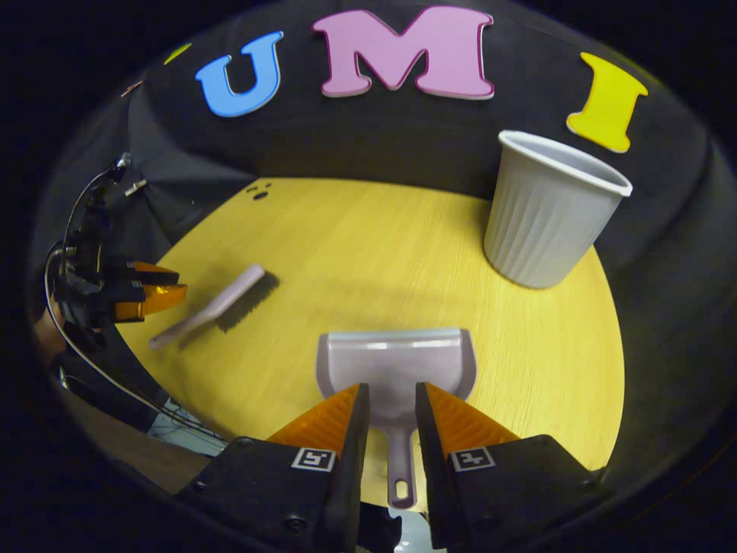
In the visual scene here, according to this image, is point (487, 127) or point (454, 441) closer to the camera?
point (454, 441)

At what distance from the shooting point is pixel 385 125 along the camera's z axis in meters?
0.462

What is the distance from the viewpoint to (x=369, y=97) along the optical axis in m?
0.400

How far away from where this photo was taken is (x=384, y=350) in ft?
1.015

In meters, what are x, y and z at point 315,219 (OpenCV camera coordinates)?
(-0.128, -0.156, 0.568)

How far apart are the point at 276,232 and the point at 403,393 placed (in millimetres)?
472

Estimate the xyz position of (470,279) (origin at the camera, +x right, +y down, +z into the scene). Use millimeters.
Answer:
(177, 5, 398)

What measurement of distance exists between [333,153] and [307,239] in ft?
0.971

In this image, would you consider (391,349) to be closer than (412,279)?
Yes

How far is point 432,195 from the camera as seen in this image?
0.616m

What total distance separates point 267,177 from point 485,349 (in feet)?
2.812

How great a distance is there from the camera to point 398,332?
31.2cm

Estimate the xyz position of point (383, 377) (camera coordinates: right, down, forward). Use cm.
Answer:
(1.7, 14.5, 28.7)

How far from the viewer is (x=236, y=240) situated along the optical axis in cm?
53.8

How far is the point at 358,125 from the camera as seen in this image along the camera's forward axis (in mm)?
481

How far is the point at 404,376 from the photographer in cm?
28.4

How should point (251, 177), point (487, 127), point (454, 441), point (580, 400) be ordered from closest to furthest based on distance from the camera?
point (454, 441) → point (580, 400) → point (487, 127) → point (251, 177)

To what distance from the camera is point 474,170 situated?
0.495 m

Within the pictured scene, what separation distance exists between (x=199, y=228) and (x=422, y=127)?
694 mm

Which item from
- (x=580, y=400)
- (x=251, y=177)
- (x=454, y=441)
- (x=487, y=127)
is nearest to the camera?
(x=454, y=441)

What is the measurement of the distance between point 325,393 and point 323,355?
2.35 inches

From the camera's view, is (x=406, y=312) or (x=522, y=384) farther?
(x=406, y=312)

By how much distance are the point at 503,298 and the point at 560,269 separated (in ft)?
0.383
